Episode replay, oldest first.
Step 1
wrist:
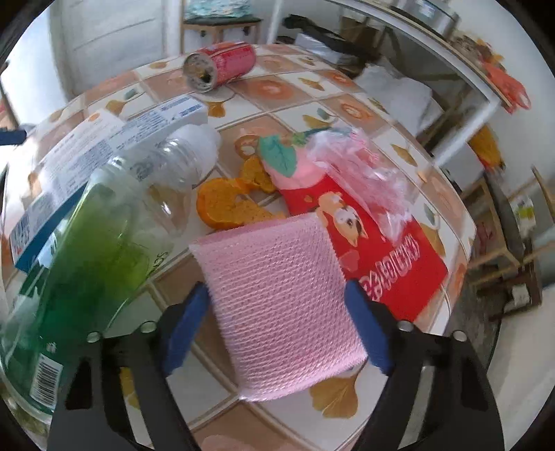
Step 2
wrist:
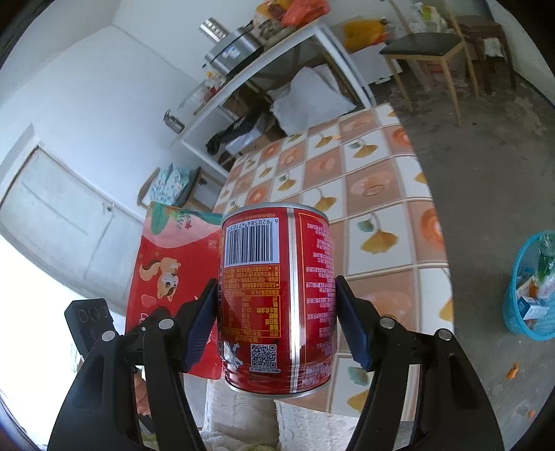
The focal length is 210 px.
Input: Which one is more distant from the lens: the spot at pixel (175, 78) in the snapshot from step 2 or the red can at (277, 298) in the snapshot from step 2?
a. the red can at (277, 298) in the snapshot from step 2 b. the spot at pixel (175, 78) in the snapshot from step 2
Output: b.
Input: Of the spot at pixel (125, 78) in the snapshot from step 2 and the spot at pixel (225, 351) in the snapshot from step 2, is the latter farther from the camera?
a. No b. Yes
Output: a.
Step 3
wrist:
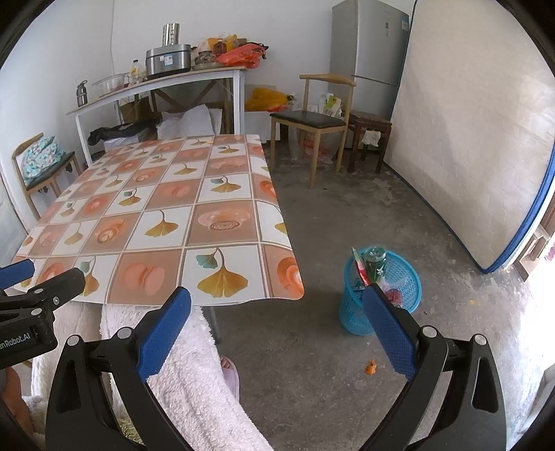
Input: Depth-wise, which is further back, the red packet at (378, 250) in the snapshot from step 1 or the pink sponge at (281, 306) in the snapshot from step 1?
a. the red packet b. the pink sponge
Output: a.
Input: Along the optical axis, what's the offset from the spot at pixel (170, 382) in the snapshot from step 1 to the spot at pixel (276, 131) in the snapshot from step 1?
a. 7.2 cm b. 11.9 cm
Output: b.
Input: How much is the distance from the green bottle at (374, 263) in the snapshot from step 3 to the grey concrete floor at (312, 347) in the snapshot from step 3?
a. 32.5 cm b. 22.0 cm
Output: a.
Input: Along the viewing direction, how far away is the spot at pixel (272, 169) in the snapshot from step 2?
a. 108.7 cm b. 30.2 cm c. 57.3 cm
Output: c.
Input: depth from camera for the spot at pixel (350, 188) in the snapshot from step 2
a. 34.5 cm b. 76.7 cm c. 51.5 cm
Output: a.
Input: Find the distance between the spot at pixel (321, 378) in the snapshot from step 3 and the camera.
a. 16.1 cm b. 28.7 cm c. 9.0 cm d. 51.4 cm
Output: d.
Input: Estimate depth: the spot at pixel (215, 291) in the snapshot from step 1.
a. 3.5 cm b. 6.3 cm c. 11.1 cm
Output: c.
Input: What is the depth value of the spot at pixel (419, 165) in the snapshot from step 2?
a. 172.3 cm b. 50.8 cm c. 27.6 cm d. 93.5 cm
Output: c.
